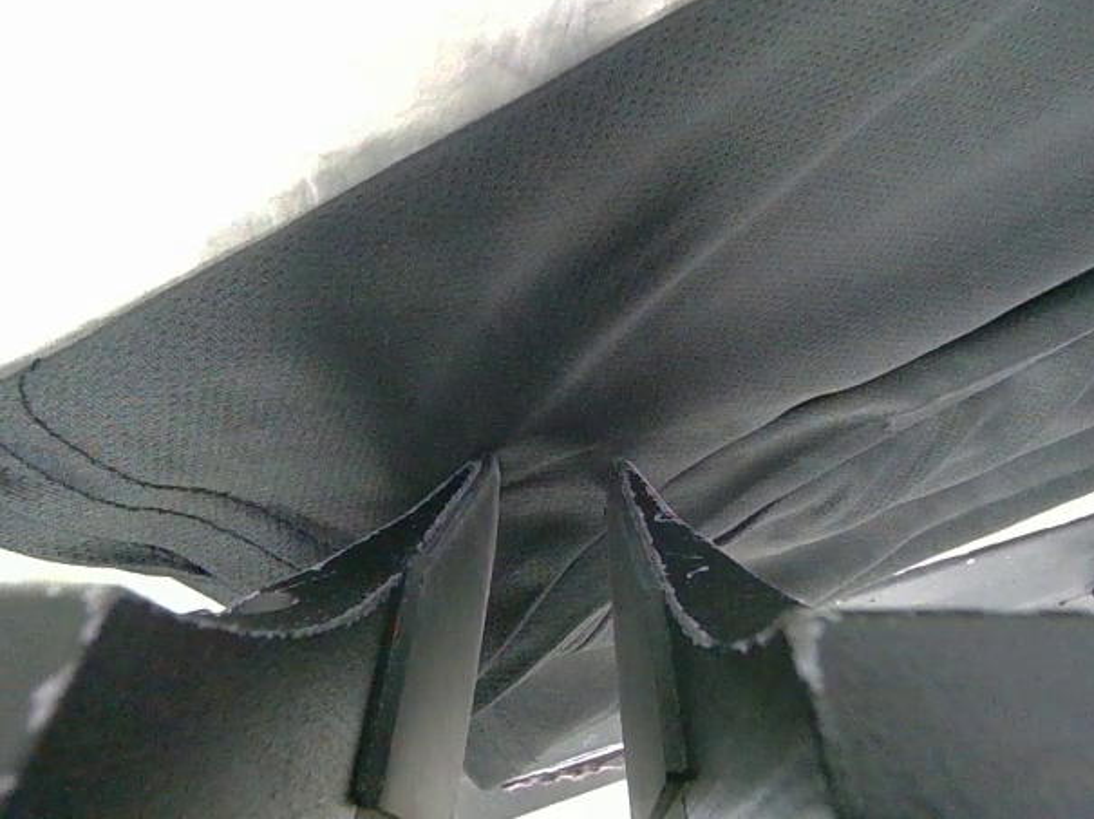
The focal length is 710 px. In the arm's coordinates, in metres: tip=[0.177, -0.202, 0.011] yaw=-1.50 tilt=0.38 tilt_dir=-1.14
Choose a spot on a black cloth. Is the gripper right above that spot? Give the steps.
Black cloth: pixel (809, 257)
Going straight down, the gripper lands at: (541, 458)
Offset right in the image: about 0.055 m
Offset up in the image: about 0.040 m
Image right, in the arm's axes = (cos(yaw), sin(yaw)) = (cos(-1.50), sin(-1.50)) = (0.071, -0.997)
Image up, in the arm's axes = (-sin(yaw), cos(yaw)) = (0.997, 0.071)
Move = offset right * image right + offset up * image up = 0.055 * (0.071, -0.997) + 0.040 * (0.997, 0.071) = (0.044, -0.052) m
New position = tip + move = (0.177, -0.202) + (0.044, -0.052) = (0.221, -0.254) m
Distance to move = sqrt(0.044^2 + (-0.052)^2) = 0.068 m
Lined up (within 0.02 m)? 0.068 >= 0.02, so no
